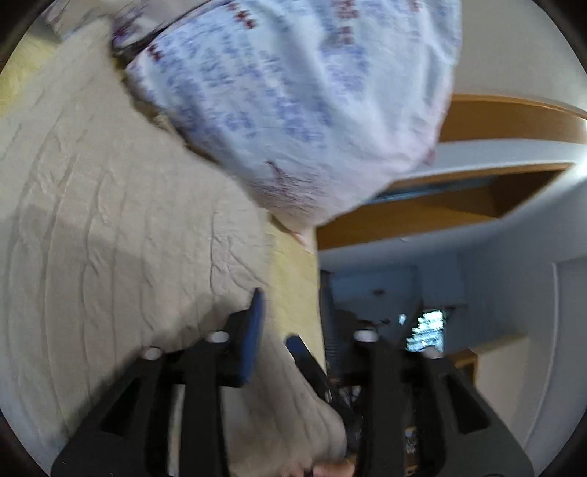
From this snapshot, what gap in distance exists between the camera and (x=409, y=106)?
0.21 metres

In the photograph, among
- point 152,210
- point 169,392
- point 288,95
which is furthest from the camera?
point 288,95

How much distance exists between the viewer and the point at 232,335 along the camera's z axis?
0.08 m

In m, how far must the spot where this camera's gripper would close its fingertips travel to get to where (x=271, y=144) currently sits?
0.13

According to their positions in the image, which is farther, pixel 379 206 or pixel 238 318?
pixel 379 206

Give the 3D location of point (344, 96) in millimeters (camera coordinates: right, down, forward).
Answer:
(46, -126, 166)

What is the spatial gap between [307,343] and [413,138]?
406 millimetres

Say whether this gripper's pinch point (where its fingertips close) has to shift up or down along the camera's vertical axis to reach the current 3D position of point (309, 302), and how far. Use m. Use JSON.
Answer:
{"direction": "down", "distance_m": 0.098}

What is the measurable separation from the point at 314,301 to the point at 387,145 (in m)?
0.37

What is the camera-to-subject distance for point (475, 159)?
19.71 inches

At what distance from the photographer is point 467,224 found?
1.28 m

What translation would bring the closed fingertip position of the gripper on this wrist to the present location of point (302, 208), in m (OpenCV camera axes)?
(0.013, -0.076, 0.165)

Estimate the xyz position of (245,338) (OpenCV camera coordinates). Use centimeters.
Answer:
(-1.8, 3.7, 7.8)

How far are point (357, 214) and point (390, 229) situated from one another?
0.27 metres

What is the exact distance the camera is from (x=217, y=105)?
5.38 inches

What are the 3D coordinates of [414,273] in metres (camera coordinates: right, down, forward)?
(2.096, 0.585, 3.452)

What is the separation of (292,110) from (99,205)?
15.5 cm

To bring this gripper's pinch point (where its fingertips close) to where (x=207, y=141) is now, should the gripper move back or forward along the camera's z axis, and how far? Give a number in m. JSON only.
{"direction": "forward", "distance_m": 0.030}

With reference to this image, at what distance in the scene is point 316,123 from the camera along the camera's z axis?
18.1cm

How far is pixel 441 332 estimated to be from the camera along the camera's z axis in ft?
10.57

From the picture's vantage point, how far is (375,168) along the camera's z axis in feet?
0.90

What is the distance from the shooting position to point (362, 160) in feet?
0.80

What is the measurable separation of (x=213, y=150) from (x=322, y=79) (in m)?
0.11

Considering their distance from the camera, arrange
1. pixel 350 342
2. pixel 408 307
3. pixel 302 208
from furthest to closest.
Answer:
pixel 408 307 > pixel 302 208 > pixel 350 342

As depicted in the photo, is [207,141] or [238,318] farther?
[207,141]

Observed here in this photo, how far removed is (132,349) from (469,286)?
14.386 ft

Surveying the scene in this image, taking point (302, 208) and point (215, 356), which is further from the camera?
point (302, 208)
